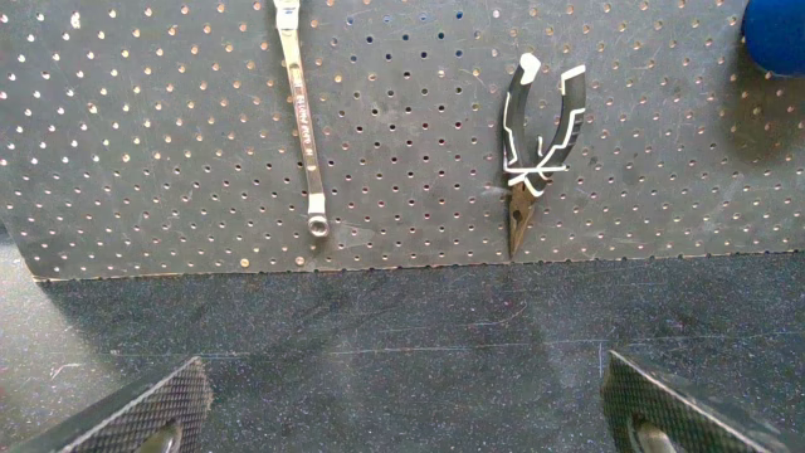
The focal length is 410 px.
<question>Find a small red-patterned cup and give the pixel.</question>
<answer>I can't answer that: there isn't a small red-patterned cup in the photo.</answer>
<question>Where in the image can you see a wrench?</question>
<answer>x=302, y=120</answer>
